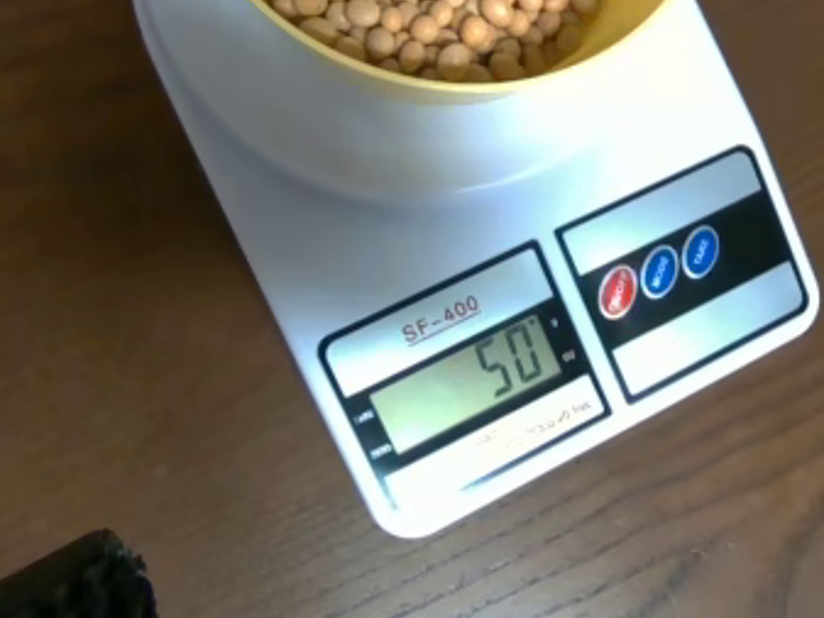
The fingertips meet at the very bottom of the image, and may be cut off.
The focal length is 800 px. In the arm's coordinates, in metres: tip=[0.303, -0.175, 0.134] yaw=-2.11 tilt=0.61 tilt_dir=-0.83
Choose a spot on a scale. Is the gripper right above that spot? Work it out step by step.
Scale: pixel (529, 262)
Where the gripper would land: (406, 491)
Gap right in the picture: about 0.032 m
Gap up in the picture: about 0.065 m
Picture right, in the arm's axes = (cos(yaw), sin(yaw)) = (cos(-2.11), sin(-2.11)) = (-0.513, -0.858)
Picture up, in the arm's axes = (-sin(yaw), cos(yaw)) = (0.858, -0.513)
Move = gap right * picture right + gap up * picture up = 0.032 * (-0.513, -0.858) + 0.065 * (0.858, -0.513) = (0.039, -0.061) m
Target = tip + move = (0.303, -0.175) + (0.039, -0.061) = (0.342, -0.236) m
Length of the move = sqrt(0.039^2 + (-0.061)^2) = 0.072 m
Lined up (within 0.02 m)? 0.072 >= 0.02, so no
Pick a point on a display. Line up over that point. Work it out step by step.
Display: pixel (502, 362)
Where the gripper would land: (406, 491)
Gap right in the picture: about 0.026 m
Gap up in the picture: about 0.036 m
Picture right, in the arm's axes = (cos(yaw), sin(yaw)) = (cos(-2.11), sin(-2.11)) = (-0.513, -0.858)
Picture up, in the arm's axes = (-sin(yaw), cos(yaw)) = (0.858, -0.513)
Move = gap right * picture right + gap up * picture up = 0.026 * (-0.513, -0.858) + 0.036 * (0.858, -0.513) = (0.018, -0.041) m
Target = tip + move = (0.303, -0.175) + (0.018, -0.041) = (0.321, -0.216) m
Length of the move = sqrt(0.018^2 + (-0.041)^2) = 0.045 m
Already lined up (within 0.02 m)? 0.045 >= 0.02, so no
